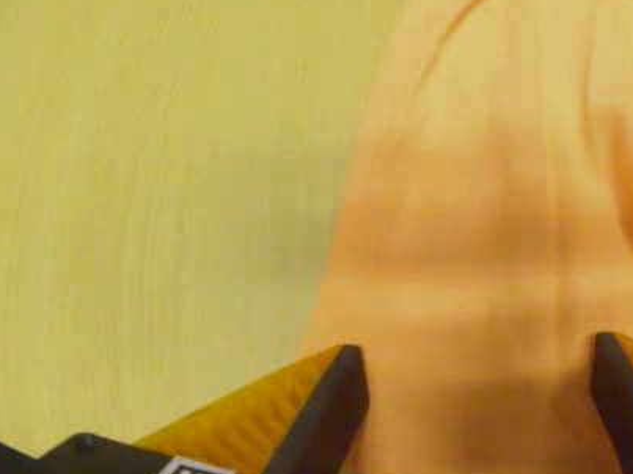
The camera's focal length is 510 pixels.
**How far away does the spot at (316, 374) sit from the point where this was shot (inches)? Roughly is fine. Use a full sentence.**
Relative to the camera, the spot at (316, 374) sits at a depth of 5 inches.

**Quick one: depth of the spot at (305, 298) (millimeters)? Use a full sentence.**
The distance from the camera to the spot at (305, 298) is 172 millimeters.

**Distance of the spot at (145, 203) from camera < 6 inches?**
no

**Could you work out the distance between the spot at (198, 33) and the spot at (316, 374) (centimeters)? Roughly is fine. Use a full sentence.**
The straight-line distance between the spot at (198, 33) and the spot at (316, 374) is 19 centimeters.

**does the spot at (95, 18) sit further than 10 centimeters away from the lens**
yes

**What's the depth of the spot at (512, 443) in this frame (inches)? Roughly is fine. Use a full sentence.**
The range from the camera to the spot at (512, 443) is 5 inches.

